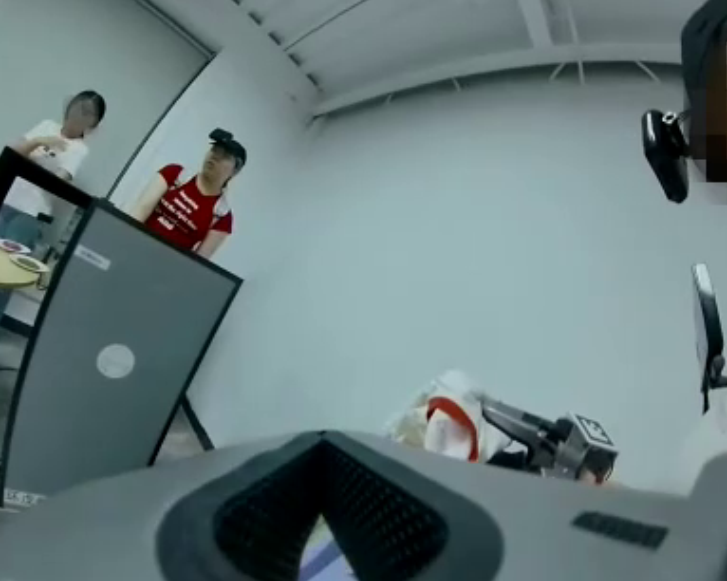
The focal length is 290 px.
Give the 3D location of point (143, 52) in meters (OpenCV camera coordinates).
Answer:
(-1.281, -1.501, 1.135)

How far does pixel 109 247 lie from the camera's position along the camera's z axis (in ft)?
1.27

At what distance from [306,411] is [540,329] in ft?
3.02

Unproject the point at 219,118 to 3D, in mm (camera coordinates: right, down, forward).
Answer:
(-884, -1114, 1520)

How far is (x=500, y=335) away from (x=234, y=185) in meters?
1.73

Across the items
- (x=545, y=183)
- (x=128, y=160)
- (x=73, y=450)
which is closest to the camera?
(x=73, y=450)

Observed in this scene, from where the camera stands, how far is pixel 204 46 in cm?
137.1

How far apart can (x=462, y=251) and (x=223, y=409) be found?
1.42 m

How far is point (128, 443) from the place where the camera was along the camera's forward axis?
46.0 centimetres

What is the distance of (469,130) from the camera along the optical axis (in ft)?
4.25

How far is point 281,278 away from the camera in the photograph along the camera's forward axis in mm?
1552

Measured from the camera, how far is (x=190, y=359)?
0.54 meters

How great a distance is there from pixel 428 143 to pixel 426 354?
1.06m

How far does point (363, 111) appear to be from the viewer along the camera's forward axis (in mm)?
1824

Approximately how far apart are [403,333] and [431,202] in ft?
1.96

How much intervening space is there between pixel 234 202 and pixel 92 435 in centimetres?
163.2

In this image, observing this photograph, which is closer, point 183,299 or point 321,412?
point 183,299

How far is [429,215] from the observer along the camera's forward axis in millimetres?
1225

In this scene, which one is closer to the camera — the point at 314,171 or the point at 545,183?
the point at 545,183

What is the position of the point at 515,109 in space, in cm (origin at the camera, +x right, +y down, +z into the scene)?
(75.4, -86.3, 120.5)

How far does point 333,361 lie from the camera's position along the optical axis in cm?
117.2

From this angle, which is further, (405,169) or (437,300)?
(405,169)

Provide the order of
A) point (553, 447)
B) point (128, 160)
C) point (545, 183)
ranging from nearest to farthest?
point (553, 447) < point (545, 183) < point (128, 160)
